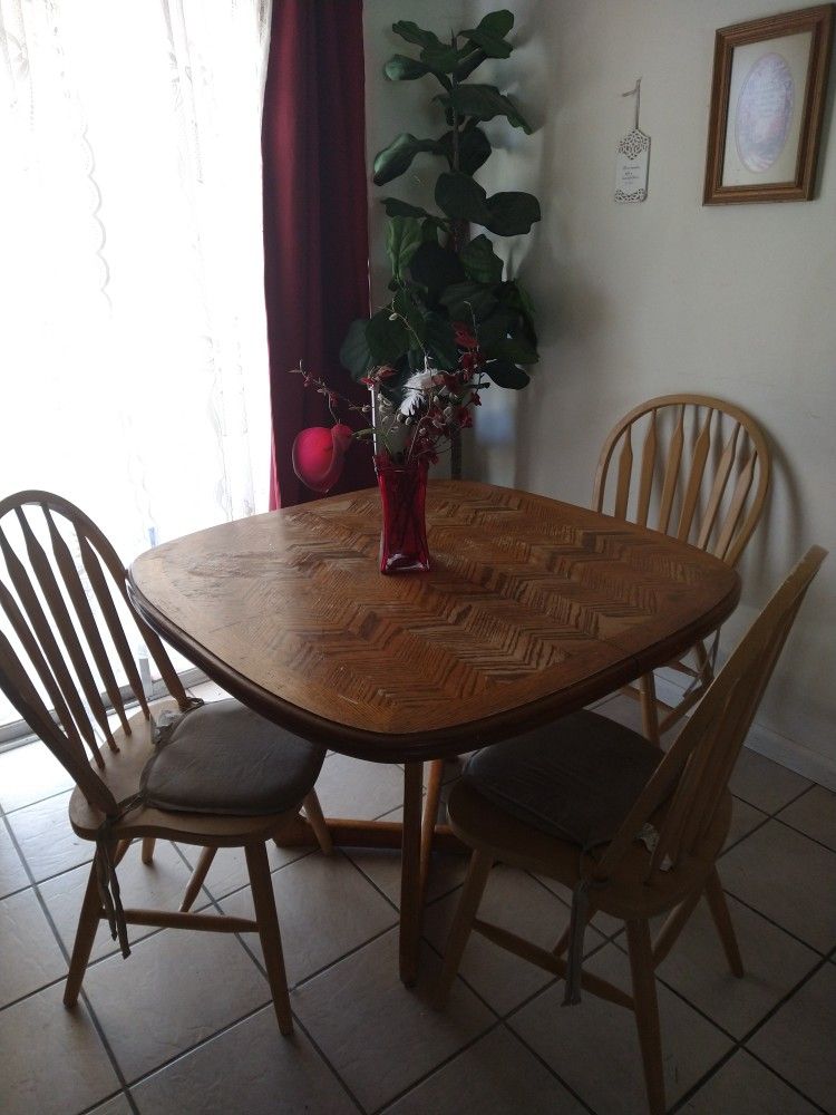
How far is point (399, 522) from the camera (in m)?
1.55
